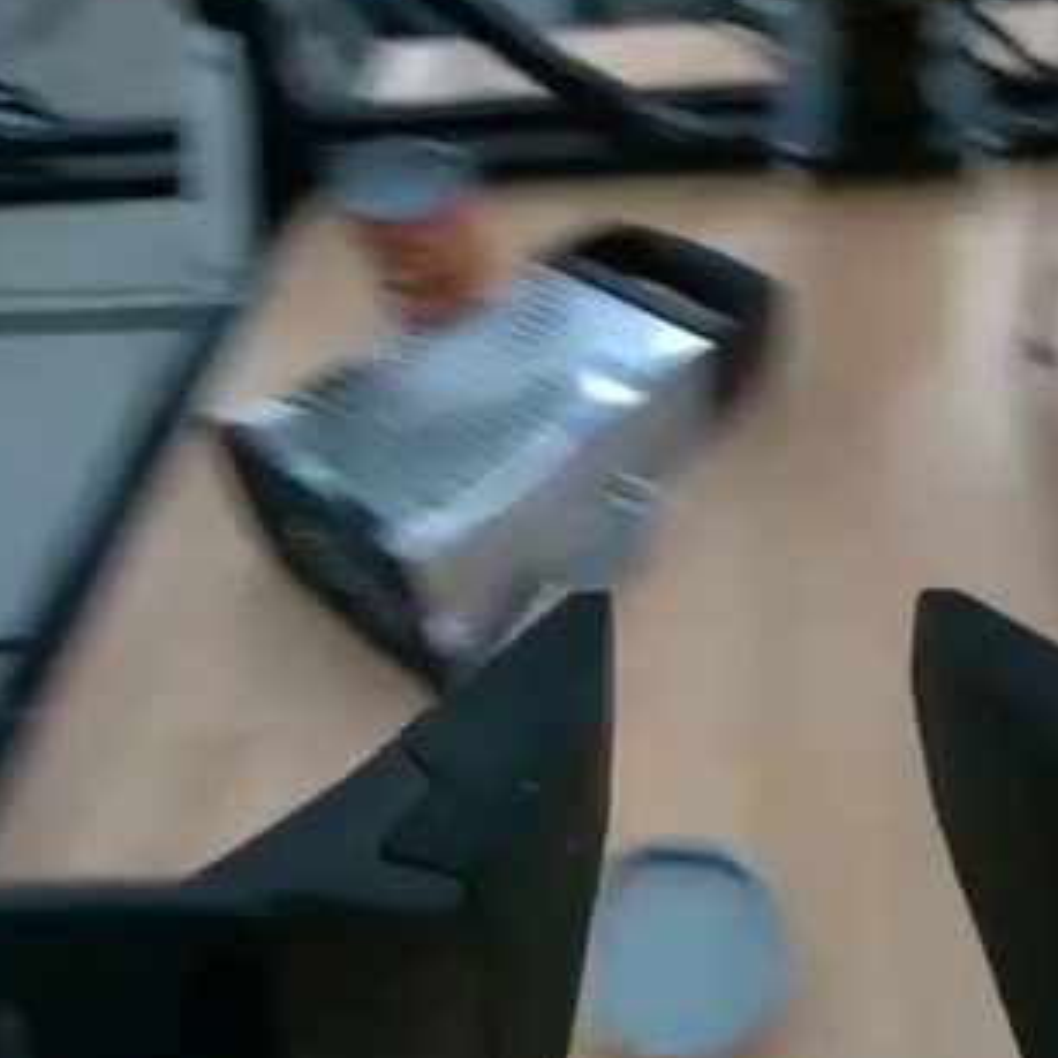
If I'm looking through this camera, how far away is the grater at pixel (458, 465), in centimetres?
41.7 cm

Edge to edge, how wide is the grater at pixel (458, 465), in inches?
5.0 in

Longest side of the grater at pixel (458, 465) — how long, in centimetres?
22.6 cm

